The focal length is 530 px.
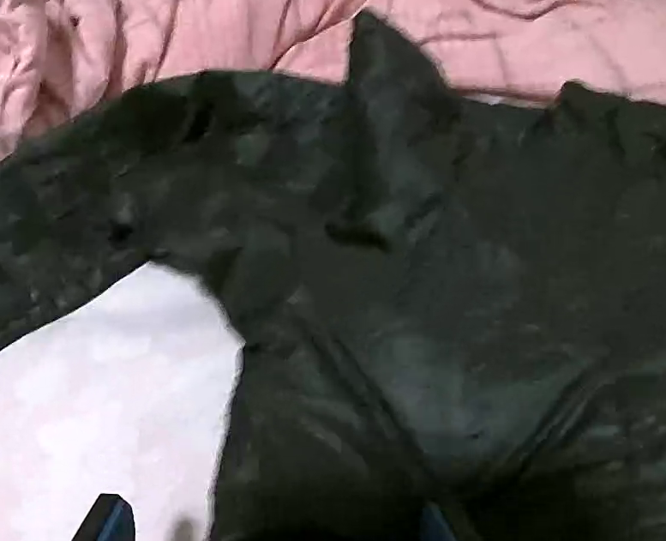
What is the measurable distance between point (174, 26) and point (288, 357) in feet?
1.41

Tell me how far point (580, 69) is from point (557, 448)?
0.43 metres

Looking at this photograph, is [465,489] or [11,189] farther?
[11,189]

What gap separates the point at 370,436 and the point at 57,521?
0.11 meters

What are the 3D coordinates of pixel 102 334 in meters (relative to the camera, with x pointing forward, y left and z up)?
(0.228, 0.107, -0.028)

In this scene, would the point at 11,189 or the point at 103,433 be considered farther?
the point at 11,189

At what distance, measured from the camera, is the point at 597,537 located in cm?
11.8

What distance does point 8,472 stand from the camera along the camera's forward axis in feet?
0.54

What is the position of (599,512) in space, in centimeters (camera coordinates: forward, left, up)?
(12.4, -7.8, -6.4)

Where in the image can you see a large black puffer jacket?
(529,309)

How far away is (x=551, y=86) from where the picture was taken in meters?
0.45

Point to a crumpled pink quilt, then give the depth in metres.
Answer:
(185, 19), 0.473 metres

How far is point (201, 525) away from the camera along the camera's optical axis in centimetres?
14.6

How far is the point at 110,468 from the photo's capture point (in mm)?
166

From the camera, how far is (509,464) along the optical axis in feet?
0.46

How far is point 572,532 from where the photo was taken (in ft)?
0.40

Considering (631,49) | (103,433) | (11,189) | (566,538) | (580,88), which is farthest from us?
(631,49)

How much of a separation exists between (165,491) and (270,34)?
485mm

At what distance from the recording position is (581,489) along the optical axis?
131 millimetres
